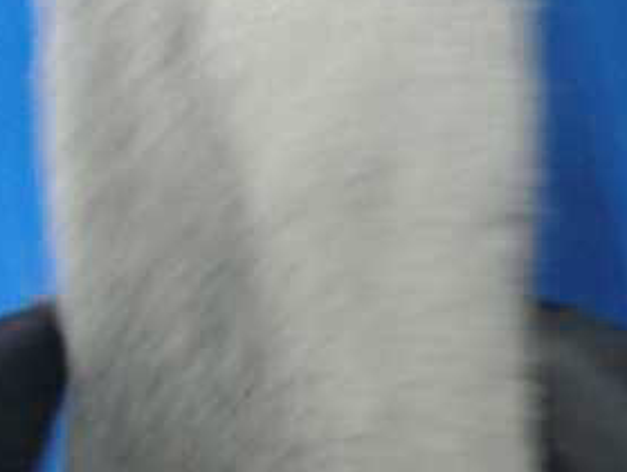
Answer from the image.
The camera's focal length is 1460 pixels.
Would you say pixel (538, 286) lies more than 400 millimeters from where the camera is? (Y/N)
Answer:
N.
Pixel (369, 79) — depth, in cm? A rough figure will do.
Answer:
16 centimeters.
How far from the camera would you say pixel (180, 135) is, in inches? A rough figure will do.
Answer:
6 inches.
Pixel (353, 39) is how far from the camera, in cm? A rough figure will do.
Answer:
16 centimeters.
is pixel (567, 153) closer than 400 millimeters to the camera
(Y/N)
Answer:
Y.
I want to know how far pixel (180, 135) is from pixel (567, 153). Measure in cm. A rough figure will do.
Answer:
5 centimeters.
